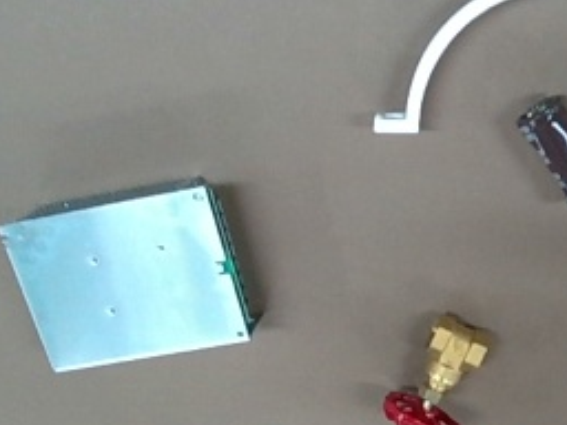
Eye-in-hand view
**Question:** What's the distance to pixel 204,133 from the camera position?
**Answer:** 53.3 cm

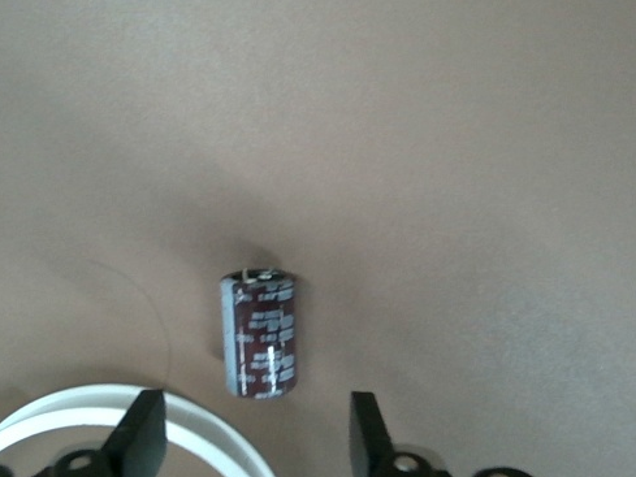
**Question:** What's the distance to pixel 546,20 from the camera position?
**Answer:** 20.3 cm

